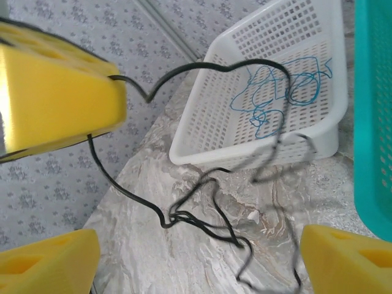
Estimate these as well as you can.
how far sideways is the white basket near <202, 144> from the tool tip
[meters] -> Probably 0.01 m to the right.
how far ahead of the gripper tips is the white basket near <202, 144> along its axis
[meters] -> 0.32 m more.
